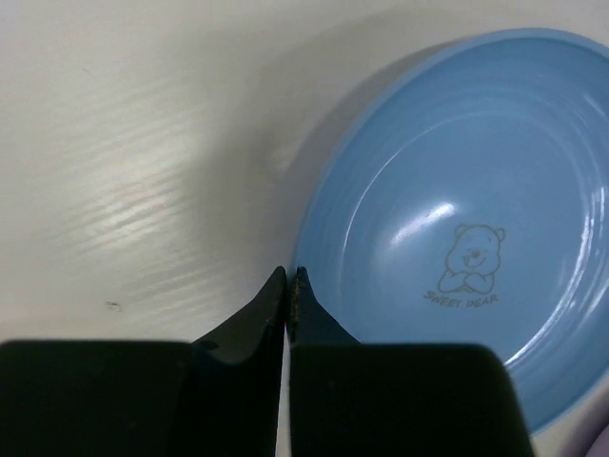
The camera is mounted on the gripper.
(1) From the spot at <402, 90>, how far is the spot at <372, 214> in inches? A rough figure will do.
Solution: 2 inches.
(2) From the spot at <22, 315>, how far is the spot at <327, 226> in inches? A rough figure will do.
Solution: 5 inches.
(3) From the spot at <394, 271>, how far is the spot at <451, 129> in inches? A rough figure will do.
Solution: 3 inches.
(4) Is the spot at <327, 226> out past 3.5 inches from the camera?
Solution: Yes.
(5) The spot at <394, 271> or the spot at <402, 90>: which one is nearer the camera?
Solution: The spot at <402, 90>.
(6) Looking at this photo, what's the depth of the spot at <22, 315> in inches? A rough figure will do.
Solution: 6 inches.
